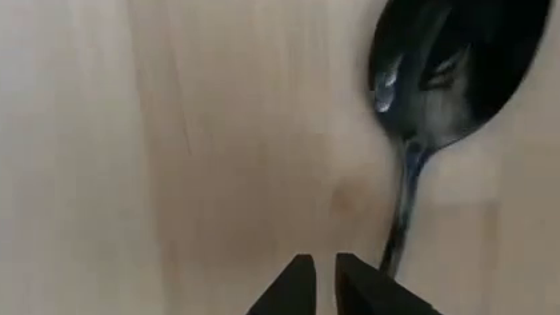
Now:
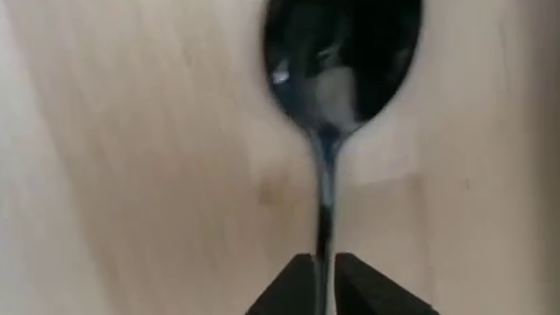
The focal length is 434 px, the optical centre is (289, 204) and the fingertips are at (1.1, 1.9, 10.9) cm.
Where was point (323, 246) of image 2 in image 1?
[390, 257]
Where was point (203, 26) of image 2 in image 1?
[313, 20]
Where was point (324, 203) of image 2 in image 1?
[399, 216]
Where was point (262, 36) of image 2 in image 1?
[369, 36]
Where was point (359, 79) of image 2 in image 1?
[461, 95]
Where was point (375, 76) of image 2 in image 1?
[481, 91]
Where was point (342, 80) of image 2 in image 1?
[443, 93]
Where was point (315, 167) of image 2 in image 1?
[396, 177]
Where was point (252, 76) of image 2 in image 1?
[351, 75]
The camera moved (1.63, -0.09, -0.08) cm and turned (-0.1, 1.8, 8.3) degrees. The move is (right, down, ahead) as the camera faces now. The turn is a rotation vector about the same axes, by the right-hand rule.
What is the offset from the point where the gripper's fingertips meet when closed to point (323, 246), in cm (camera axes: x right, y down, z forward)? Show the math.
Match in image 1: (390, 257)
Lens distortion: small
Without the rotation = (390, 257) rotated by (0.1, -1.8, -8.3) degrees = (382, 242)
Shift in x = 382 - 323 = 59 px
Pixels from centre = 382 - 289 = 93 px
Depth = (focal length * move right - pixels from centre * move ahead) / shift = (434 * 1.63 - 93 * (-0.08)) / 59 = (707.42 - (-7.44)) / 59 = 714.86 / 59 = 12.1 cm
Right of the camera = (x - centre x) * depth / focal length = (323 - 289) * 12.1 / 434 = 0.9 cm
Down from the camera = (y - centre y) * depth / focal length = (246 - 204) * 12.1 / 434 = 1.2 cm
Offset = (right, down, depth) - fingertips = (0.9, 1.2, 12.1) - (1.1, 1.9, 10.9) = (-0.2, -0.7, 1.2) cm
Would the fingertips close on that exact spot? maybe
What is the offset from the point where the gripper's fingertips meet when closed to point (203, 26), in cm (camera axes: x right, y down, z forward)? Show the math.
Match in image 1: (313, 20)
Lens distortion: small
Without the rotation = (313, 20) rotated by (0.1, -1.8, -8.3) degrees = (273, 19)
Shift in x = 273 - 203 = 70 px
Pixels from centre = 273 - 289 = -16 px
Depth = (focal length * move right - pixels from centre * move ahead) / shift = (434 * 1.63 - (-16) * (-0.08)) / 70 = (707.42 - 1.28) / 70 = 706.14 / 70 = 10.1 cm
Right of the camera = (x - centre x) * depth / focal length = (203 - 289) * 10.1 / 434 = -2.0 cm
Down from the camera = (y - centre y) * depth / focal length = (26 - 204) * 10.1 / 434 = -4.1 cm
Offset = (right, down, depth) - fingertips = (-2.0, -4.1, 10.1) - (1.1, 1.9, 10.9) = (-3.1, -6.0, -0.8) cm
Would the fingertips close on that exact spot? no
